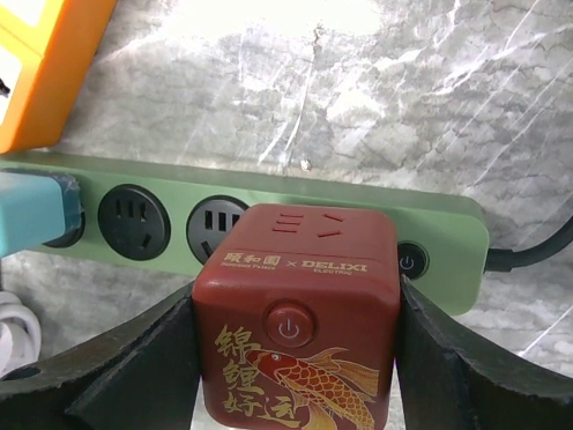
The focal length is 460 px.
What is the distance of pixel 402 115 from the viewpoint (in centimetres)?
19.8

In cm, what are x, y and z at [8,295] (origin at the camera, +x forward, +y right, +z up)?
(27.4, -16.4, -4.8)

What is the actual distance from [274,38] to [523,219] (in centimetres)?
13.7

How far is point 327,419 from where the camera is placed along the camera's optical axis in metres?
0.13

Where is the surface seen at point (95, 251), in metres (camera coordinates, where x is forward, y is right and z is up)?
(0.227, -0.093, -0.018)

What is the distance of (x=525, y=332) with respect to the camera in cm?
20.9

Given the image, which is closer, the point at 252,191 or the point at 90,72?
the point at 252,191

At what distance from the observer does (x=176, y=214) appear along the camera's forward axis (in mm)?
209

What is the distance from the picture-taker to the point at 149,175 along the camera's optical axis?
21.2 centimetres

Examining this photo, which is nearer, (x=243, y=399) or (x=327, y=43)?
(x=243, y=399)

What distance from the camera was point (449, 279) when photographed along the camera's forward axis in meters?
0.18

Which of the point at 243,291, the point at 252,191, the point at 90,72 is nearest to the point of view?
the point at 243,291

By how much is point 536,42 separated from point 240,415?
177 millimetres

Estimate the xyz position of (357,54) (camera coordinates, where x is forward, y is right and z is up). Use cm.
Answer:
(19.7, 3.1, 6.9)

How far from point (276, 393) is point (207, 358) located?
0.073 ft

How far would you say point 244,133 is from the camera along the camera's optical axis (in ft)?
0.72

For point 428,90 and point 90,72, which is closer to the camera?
point 428,90

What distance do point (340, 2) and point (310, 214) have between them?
3.81 inches

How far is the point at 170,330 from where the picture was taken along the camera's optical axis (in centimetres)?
11.2

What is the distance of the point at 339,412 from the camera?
128 mm

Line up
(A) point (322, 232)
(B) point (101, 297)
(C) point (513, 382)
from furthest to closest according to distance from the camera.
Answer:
(B) point (101, 297), (A) point (322, 232), (C) point (513, 382)

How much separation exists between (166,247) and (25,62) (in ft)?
0.33

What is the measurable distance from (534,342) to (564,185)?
77mm
